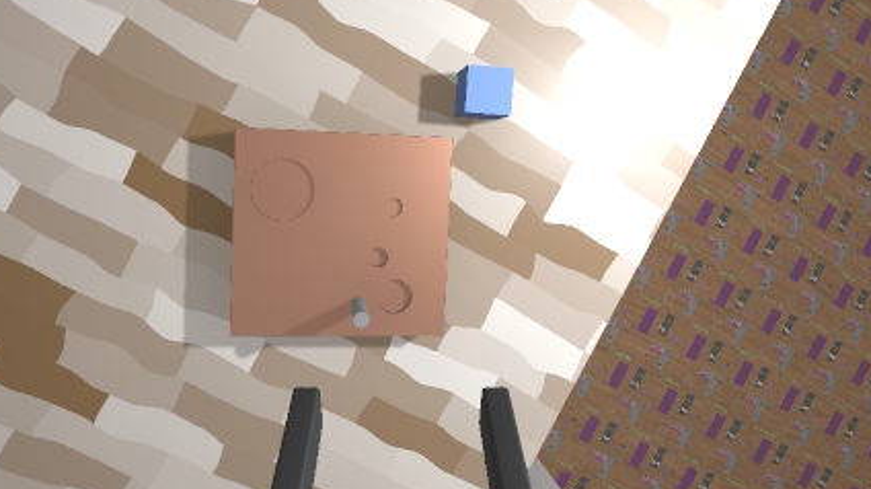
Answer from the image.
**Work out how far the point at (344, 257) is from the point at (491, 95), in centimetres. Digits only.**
18

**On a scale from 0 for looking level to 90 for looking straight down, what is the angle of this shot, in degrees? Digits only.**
77

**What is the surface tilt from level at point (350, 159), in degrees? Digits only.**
0

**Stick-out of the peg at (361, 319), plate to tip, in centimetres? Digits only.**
5

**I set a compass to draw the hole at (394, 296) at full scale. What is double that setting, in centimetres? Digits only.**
3

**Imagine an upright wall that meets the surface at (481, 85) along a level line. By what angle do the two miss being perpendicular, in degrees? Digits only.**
0

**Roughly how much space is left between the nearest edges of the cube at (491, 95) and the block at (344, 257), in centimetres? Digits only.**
2

